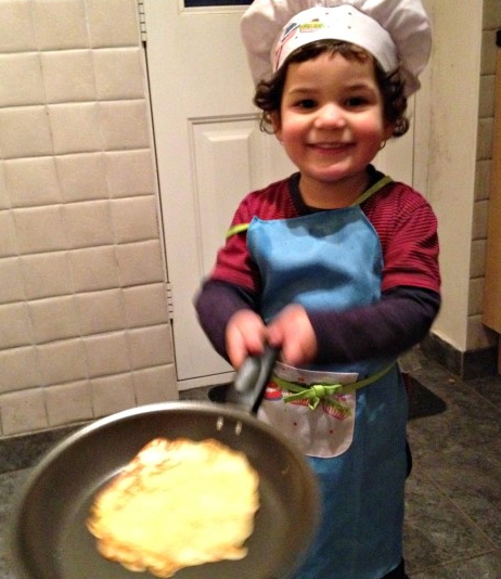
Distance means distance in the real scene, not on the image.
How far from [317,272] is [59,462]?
380 millimetres

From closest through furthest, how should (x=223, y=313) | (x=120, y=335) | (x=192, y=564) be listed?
1. (x=192, y=564)
2. (x=223, y=313)
3. (x=120, y=335)

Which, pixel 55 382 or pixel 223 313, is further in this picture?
pixel 55 382

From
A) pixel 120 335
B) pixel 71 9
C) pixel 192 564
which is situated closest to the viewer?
pixel 192 564

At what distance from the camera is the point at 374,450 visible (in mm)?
911

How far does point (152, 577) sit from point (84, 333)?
40.8 inches

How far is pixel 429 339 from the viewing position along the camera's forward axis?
6.78ft

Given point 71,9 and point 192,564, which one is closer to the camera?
point 192,564

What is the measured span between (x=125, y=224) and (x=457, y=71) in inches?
38.1

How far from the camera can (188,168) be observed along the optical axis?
1.78 m

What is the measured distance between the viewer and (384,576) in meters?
1.01

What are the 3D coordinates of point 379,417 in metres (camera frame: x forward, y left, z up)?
(0.90, -0.17, -0.17)

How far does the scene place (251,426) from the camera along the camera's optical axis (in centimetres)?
69

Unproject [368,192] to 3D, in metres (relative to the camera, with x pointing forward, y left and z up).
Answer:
(0.86, -0.15, 0.13)

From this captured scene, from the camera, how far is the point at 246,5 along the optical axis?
1.70 meters

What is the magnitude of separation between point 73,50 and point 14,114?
184 mm

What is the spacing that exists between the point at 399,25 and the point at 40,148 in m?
0.90

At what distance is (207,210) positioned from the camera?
183 cm

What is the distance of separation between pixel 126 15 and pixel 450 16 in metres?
0.87

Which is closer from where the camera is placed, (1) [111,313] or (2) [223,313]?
(2) [223,313]

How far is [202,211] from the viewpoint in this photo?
1825 millimetres

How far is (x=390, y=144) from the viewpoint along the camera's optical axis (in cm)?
201

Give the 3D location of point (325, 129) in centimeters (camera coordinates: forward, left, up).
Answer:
(78, -9, 19)
